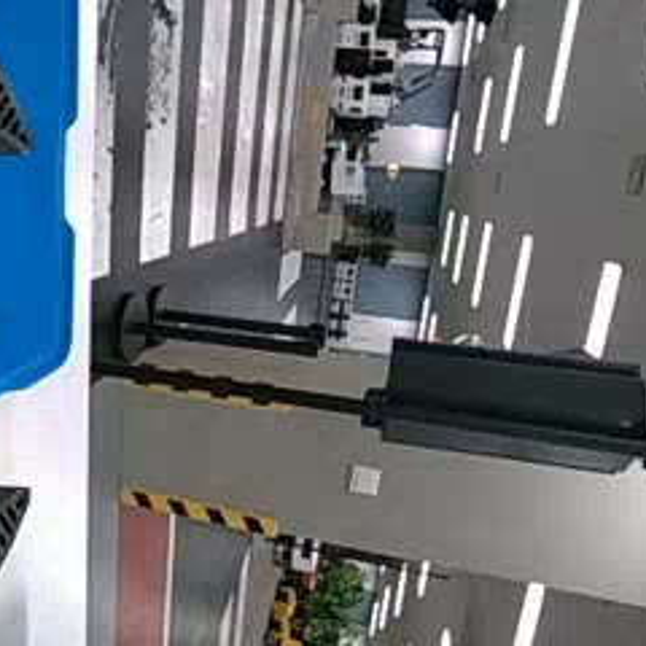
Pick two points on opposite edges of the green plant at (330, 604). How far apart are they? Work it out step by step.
Real span ≈ 89.9 cm
Endpoints: (305, 604), (359, 604)
Span in the image = 359 - 305 = 54 px
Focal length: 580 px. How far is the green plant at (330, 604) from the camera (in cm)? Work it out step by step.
Distance from the camera = focal length × real span / span in the image = 580 × 89.9 / 54 = 965.6 cm
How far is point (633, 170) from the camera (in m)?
3.838
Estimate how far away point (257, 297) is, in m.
5.725
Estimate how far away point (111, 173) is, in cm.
238.3
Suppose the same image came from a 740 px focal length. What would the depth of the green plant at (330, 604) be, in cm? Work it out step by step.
Distance from the camera = focal length × real span / span in the image = 740 × 89.9 / 54 = 1232.0 cm
